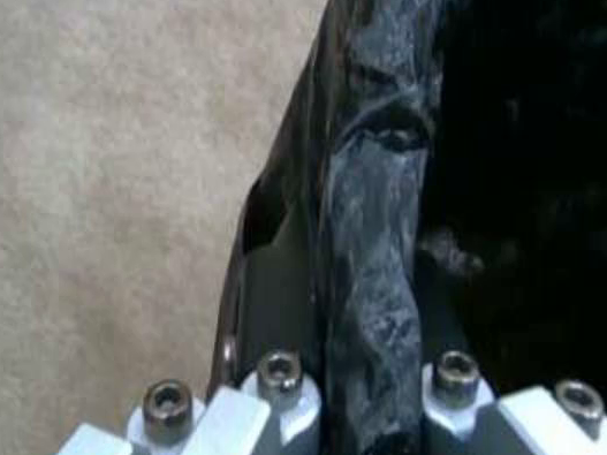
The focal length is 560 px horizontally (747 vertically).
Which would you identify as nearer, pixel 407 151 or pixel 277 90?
pixel 407 151

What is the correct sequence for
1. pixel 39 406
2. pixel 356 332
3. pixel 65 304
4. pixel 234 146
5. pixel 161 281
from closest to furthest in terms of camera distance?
pixel 356 332 < pixel 39 406 < pixel 65 304 < pixel 161 281 < pixel 234 146

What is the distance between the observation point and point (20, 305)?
0.425 m

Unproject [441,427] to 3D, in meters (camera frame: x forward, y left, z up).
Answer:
(0.088, -0.021, -0.023)

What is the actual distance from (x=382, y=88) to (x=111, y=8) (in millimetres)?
594

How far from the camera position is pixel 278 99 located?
2.370ft

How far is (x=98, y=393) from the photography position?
0.430 meters

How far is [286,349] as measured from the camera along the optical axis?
3.95 inches

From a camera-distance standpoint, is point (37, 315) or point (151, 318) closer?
point (37, 315)

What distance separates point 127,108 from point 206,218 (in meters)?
0.118

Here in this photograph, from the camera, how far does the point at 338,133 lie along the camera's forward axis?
10.6 centimetres

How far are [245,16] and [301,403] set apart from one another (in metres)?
0.719

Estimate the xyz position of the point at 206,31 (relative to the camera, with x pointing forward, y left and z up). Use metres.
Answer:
(0.703, 0.120, 0.183)

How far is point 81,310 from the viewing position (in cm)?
45.1

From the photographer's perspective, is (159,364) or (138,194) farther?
(138,194)

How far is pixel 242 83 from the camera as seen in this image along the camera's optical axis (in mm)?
696

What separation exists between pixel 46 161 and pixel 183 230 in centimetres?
13.2

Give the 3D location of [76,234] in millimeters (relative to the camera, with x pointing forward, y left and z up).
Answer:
(480, 196, -5)

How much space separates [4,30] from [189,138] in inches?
7.66

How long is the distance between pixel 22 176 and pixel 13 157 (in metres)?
0.016

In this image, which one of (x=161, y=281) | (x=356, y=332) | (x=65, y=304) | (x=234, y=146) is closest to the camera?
(x=356, y=332)

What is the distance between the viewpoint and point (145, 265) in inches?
19.86

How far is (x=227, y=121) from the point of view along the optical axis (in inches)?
25.65
